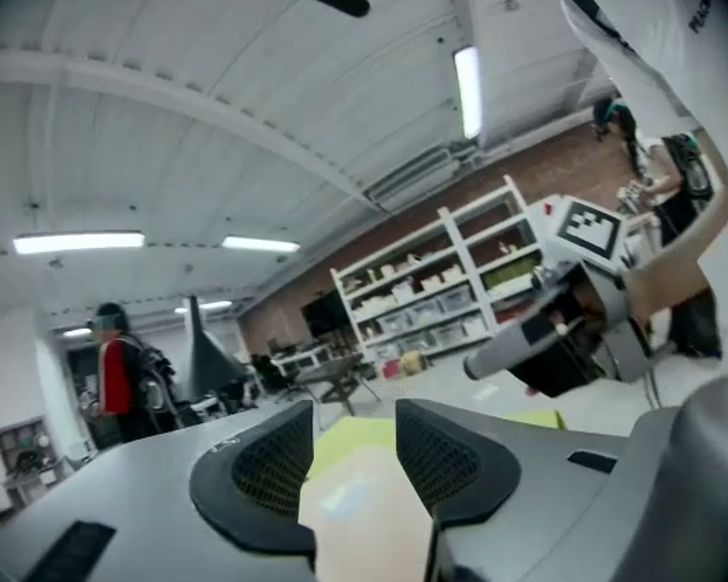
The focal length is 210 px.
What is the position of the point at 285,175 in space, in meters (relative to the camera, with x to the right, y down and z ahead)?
(-0.926, -1.398, 2.239)

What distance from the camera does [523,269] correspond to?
2.543 metres

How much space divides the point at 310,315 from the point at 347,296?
1273 millimetres

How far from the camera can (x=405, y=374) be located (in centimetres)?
294.9

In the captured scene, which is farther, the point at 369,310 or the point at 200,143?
the point at 369,310

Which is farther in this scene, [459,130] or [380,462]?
[459,130]

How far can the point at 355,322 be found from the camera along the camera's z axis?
142.47 inches

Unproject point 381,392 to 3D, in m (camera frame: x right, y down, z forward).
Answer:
(0.257, 1.414, 2.705)

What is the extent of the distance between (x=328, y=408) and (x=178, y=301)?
4083mm

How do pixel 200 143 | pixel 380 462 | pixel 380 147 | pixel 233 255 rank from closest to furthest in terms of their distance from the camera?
1. pixel 380 462
2. pixel 200 143
3. pixel 380 147
4. pixel 233 255

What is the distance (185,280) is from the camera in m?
3.217

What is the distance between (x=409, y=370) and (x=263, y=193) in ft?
10.340

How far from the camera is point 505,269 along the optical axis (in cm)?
266.6

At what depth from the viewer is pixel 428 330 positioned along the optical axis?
3077mm

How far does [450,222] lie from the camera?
281.9cm

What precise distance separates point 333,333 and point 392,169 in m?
3.286

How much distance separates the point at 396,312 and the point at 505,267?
5.706 feet

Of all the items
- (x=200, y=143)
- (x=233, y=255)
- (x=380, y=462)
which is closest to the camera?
(x=380, y=462)

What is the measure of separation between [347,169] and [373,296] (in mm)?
2190

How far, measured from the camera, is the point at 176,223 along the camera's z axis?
6.382 ft

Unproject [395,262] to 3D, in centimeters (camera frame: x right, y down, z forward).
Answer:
(58.2, -53.3, 379.7)

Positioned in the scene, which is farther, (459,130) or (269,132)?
(459,130)

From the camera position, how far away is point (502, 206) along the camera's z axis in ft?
9.697
